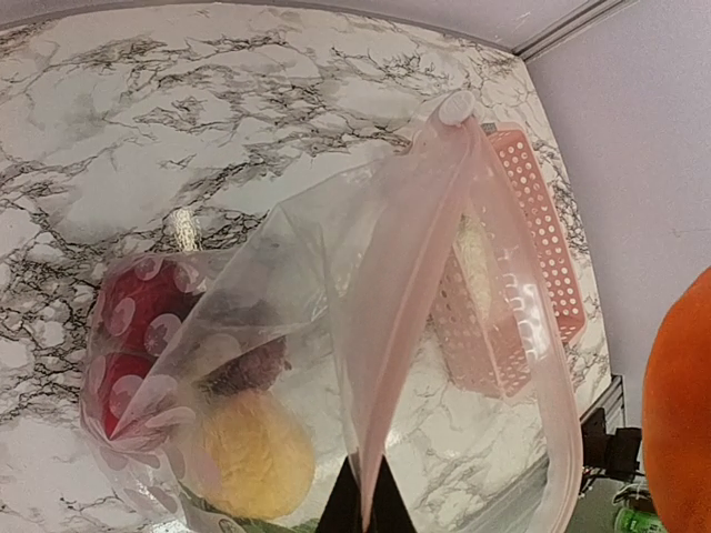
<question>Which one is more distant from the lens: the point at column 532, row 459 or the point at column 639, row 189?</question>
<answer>point at column 639, row 189</answer>
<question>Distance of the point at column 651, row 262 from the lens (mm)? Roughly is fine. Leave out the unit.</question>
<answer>561</answer>
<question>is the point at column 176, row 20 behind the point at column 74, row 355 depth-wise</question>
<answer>yes</answer>
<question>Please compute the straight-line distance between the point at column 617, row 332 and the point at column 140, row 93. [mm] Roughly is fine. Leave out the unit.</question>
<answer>874</answer>
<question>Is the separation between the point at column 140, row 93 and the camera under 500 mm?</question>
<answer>yes</answer>
